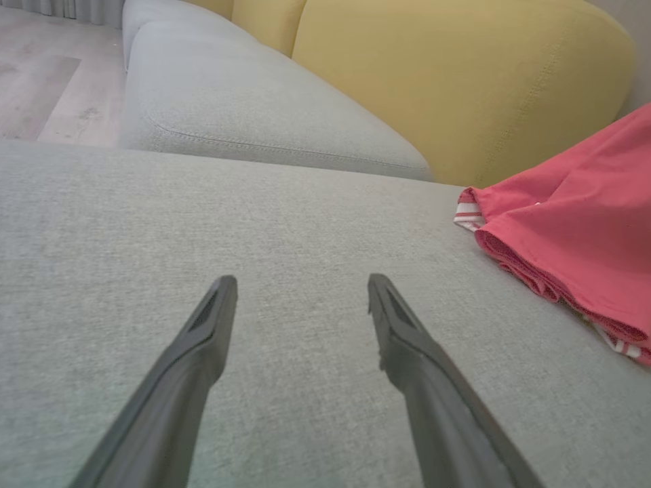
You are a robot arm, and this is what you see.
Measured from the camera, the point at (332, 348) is 6 inches away.
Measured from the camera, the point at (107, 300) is 5 inches away.
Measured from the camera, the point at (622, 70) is 25 inches away.
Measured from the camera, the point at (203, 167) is 11 inches away.
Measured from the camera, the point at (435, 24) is 30 inches away.
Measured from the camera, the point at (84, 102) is 48 inches away.
